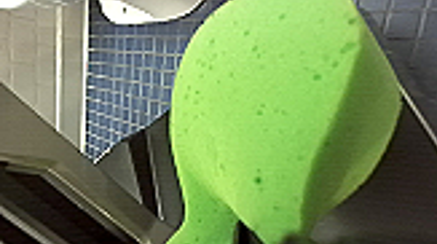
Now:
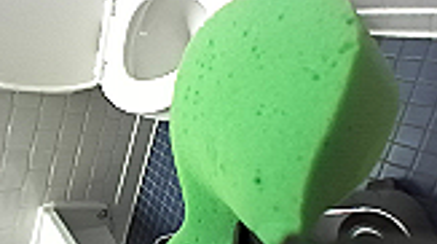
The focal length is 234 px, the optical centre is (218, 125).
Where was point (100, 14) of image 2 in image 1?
out of view
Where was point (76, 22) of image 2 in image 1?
out of view
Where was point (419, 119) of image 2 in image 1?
out of view
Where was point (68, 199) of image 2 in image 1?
out of view
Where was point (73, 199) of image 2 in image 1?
out of view
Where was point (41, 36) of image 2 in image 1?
out of view
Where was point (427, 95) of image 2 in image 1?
out of view
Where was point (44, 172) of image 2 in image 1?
out of view
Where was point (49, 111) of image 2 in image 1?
out of view
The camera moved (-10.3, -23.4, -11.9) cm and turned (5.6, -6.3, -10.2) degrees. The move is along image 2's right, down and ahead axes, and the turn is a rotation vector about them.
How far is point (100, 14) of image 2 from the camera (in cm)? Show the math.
Match in image 1: out of view, so can't triangulate
Depth by eye ≈ 63.3 cm
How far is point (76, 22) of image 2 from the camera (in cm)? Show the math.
Match in image 1: out of view, so can't triangulate
Depth by eye ≈ 60.3 cm
